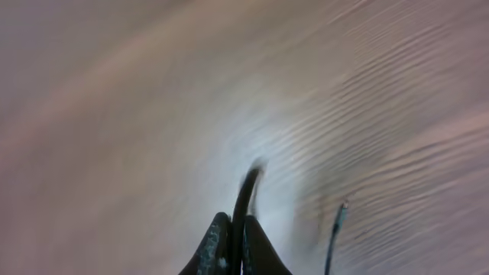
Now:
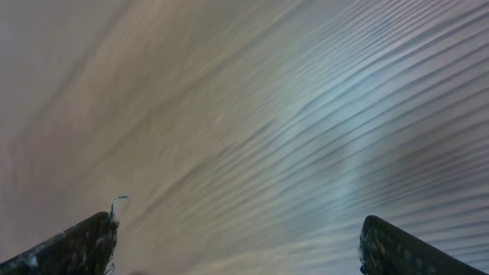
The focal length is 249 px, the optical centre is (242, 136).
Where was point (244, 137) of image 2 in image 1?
[165, 177]
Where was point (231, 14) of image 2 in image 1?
[160, 93]
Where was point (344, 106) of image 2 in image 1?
[231, 156]
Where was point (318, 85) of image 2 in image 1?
[215, 143]
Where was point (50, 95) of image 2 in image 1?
out of view
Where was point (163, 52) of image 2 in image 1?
[104, 112]
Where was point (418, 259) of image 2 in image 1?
on the gripper
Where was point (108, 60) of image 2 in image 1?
[49, 114]
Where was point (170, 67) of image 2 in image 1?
[109, 124]
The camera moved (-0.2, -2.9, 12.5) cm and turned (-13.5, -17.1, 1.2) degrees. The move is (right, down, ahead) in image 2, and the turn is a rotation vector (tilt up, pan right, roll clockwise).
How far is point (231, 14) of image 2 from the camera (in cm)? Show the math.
In image 1: (160, 93)
Lens distortion: small
With the camera's turn undone = (160, 93) rotated by (13.5, 17.1, -1.2) degrees = (233, 34)
Disparity in y = 34 - 14 = 20 px
Pixels from centre = 34 - 136 = -102 px
Depth = (focal length * move down - pixels from centre * move ahead) / disparity = (249 * (-2.9) - (-102) * 12.5) / 20 = (-722.1 - (-1275)) / 20 = 552.9 / 20 = 27.6 cm
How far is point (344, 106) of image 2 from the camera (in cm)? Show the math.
In image 1: (231, 156)
Lens distortion: small
With the camera's turn undone = (231, 156) rotated by (13.5, 17.1, -1.2) degrees = (307, 96)
Disparity in x = 307 - 344 = -37 px
Pixels from centre = 307 - 242 = 65 px
Depth = (focal length * move right - pixels from centre * move ahead) / disparity = (249 * (-0.2) - 65 * 12.5) / (-37) = (-49.8 - 812.5) / (-37) = -862.3 / (-37) = 23.3 cm
